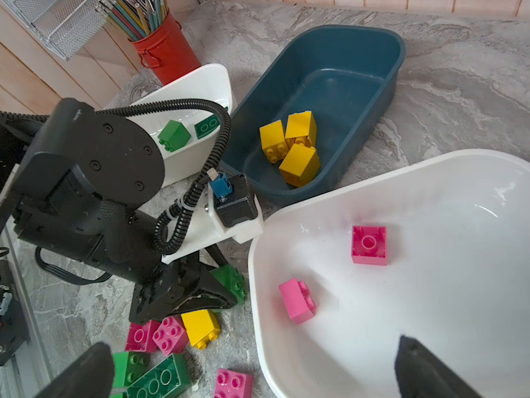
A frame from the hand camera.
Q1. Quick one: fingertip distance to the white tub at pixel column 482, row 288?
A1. Approx. 10.0 inches.

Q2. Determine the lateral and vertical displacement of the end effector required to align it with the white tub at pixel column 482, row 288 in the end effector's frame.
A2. Right: 8.0 inches, down: 3.7 inches.

